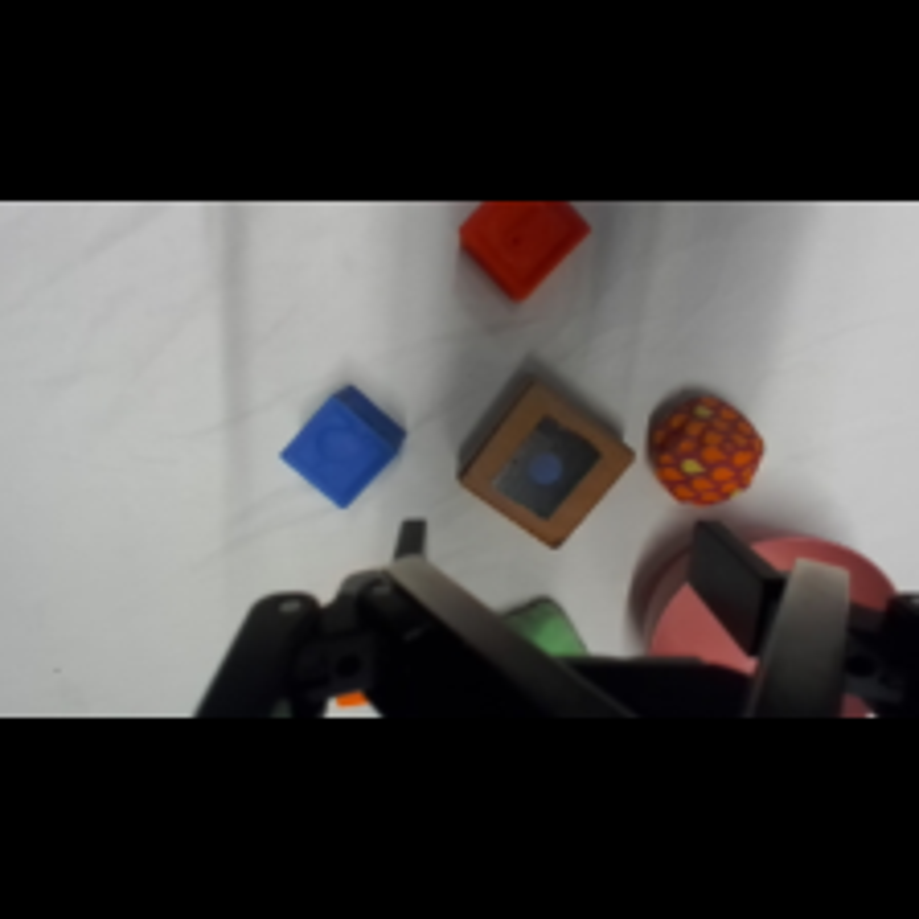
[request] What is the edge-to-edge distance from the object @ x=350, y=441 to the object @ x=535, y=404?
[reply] about 4.5 cm
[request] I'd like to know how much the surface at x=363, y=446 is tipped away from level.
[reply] about 1°
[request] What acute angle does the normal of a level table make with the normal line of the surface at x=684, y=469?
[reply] about 32°
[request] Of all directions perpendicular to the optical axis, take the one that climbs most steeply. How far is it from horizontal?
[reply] about 14°
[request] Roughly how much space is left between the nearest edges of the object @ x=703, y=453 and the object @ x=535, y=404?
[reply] about 1.8 cm
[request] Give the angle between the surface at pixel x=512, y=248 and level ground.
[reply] about 5°
